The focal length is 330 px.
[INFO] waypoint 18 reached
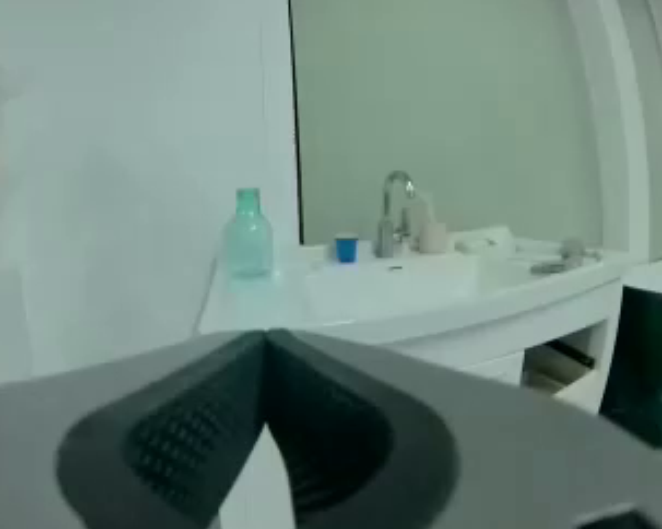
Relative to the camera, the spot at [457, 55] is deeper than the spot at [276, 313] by 51.3 centimetres.
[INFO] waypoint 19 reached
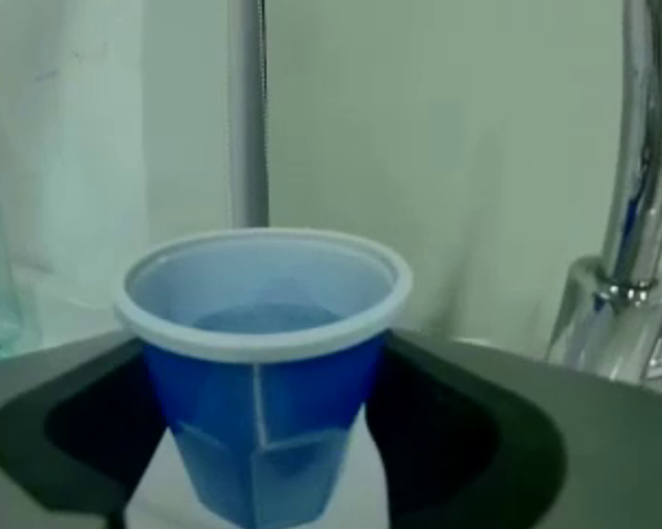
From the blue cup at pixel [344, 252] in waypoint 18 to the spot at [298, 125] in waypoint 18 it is 48.0 centimetres.
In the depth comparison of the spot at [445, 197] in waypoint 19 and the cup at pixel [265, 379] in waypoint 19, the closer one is the cup at pixel [265, 379] in waypoint 19.
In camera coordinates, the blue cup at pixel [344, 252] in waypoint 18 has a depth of 97.0 centimetres.
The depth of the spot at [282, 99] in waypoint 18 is 90.7 centimetres.
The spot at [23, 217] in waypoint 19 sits 24.9 centimetres from the camera.
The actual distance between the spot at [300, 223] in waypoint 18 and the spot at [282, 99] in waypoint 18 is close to 42.4 centimetres.
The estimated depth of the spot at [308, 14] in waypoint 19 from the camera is 25.5 centimetres.
